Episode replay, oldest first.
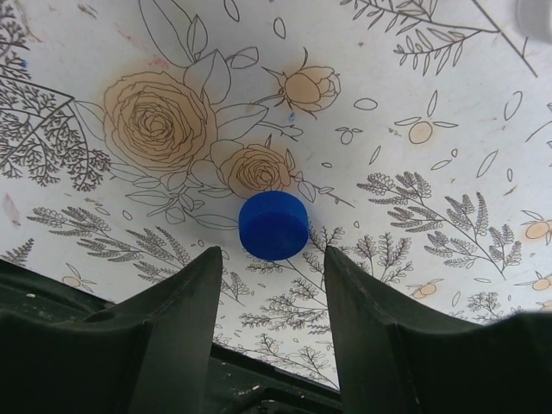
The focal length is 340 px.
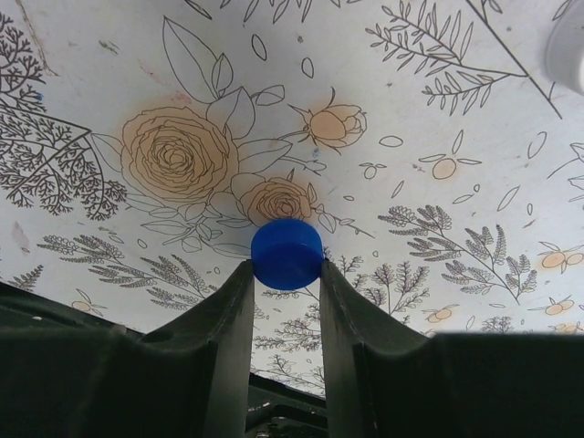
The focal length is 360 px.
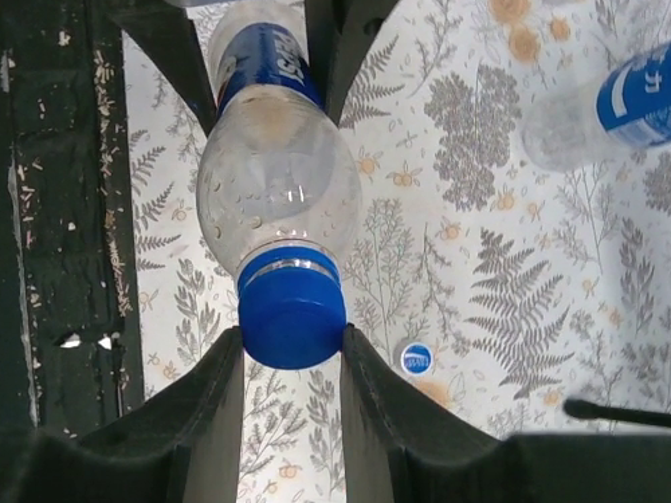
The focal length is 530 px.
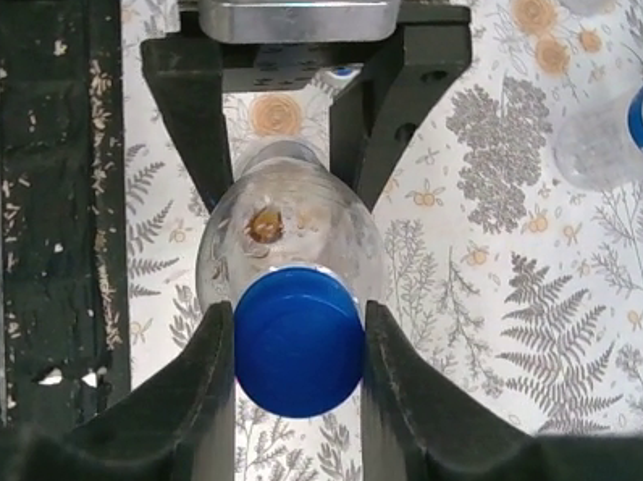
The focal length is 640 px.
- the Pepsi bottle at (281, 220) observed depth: 184 millimetres
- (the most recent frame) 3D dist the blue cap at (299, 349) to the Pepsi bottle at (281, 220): 61 millimetres
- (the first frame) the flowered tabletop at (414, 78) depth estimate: 116 millimetres
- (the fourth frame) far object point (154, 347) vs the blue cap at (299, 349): point (154, 347)
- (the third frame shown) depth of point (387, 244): 458 millimetres
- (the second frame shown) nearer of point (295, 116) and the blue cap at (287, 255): point (295, 116)
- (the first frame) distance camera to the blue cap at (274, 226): 138 millimetres
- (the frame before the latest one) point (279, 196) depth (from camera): 173 millimetres
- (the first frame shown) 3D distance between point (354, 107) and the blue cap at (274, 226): 55 millimetres
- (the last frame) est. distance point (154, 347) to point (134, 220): 94 millimetres
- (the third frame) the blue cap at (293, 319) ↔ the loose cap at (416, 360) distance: 324 millimetres
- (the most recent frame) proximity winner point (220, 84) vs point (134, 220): point (220, 84)
